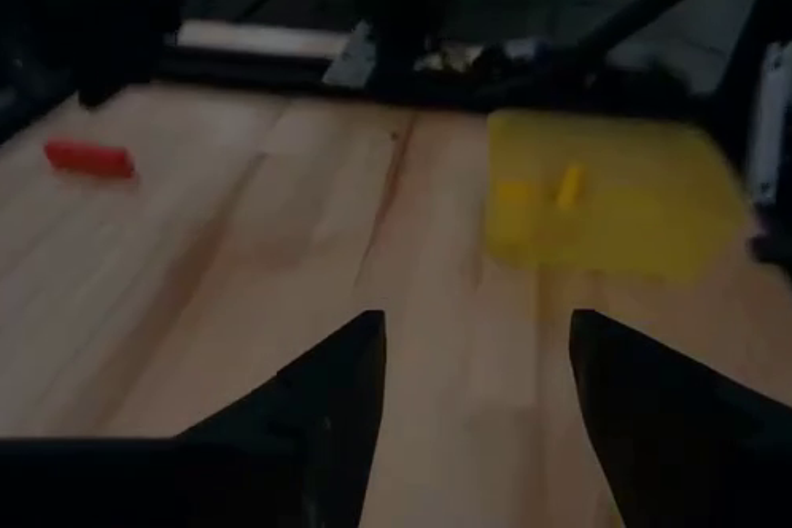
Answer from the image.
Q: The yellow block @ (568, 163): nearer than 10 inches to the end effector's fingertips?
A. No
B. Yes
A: A
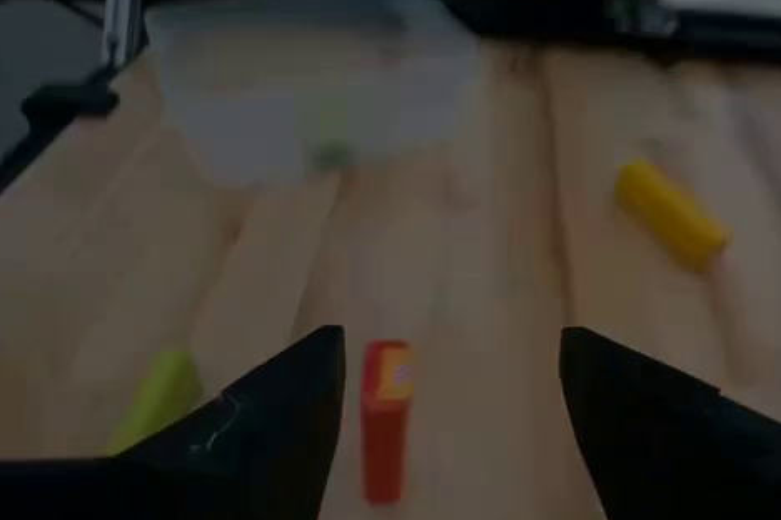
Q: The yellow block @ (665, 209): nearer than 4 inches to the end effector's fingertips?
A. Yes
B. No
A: B
